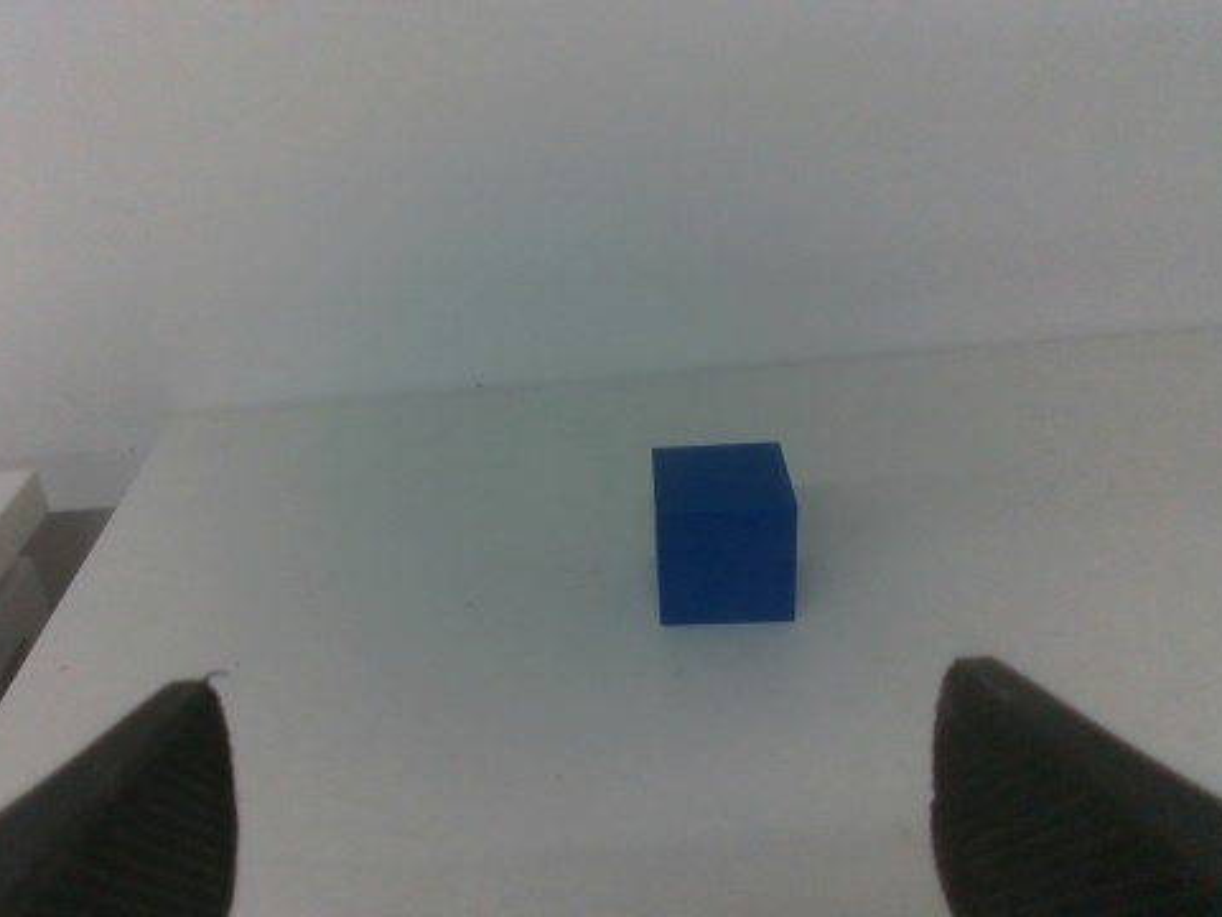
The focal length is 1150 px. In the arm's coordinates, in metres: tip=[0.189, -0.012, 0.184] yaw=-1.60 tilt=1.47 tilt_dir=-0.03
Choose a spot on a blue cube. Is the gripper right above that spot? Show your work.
Blue cube: at (724, 487)
Going straight down, the gripper lands: below the image
Gap right in the image: about 0.055 m
Gap up in the image: about 0.269 m
Image right, in the arm's axes = (cos(yaw), sin(yaw)) = (cos(-1.60), sin(-1.60)) = (-0.029, -1.000)
Image up, in the arm's axes = (-sin(yaw), cos(yaw)) = (1.000, -0.029)
Move = gap right * image right + gap up * image up = 0.055 * (-0.029, -1.000) + 0.269 * (1.000, -0.029) = (0.267, -0.063) m
Goal = tip + move = (0.189, -0.012) + (0.267, -0.063) = (0.456, -0.075) m
Distance to move = sqrt(0.267^2 + (-0.063)^2) = 0.274 m
Lined up (within 0.02 m)? 0.274 >= 0.02, so no
